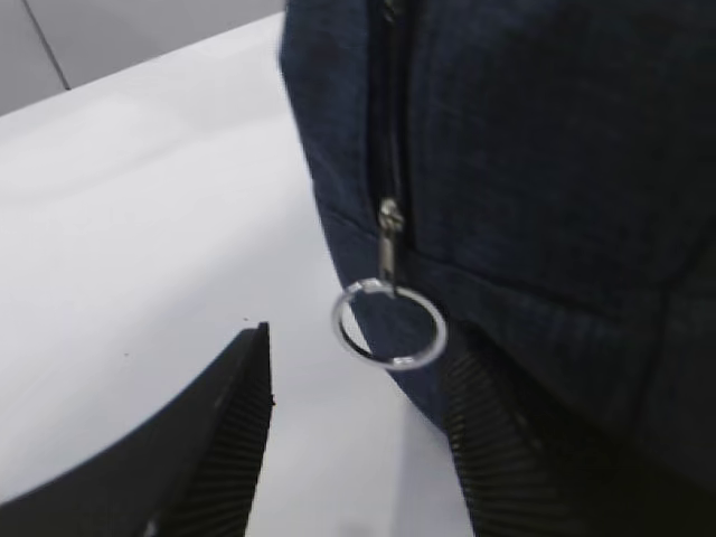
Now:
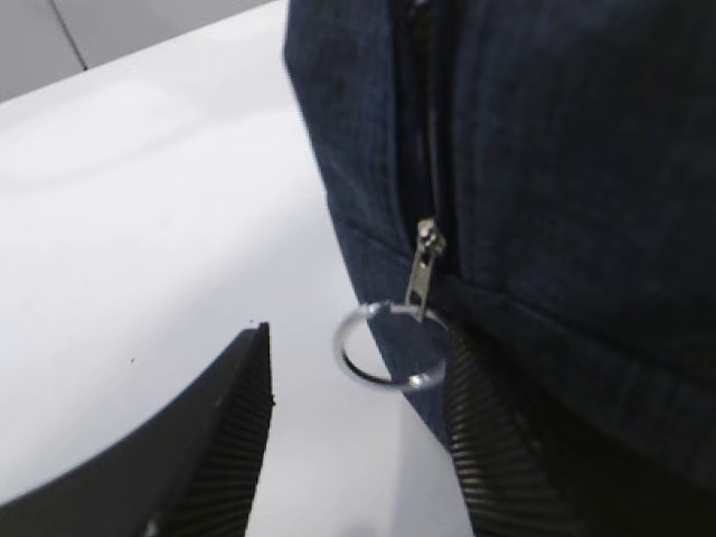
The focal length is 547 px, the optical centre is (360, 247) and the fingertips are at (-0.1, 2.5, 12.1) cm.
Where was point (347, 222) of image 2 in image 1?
[328, 205]
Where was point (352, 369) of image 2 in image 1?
[351, 345]
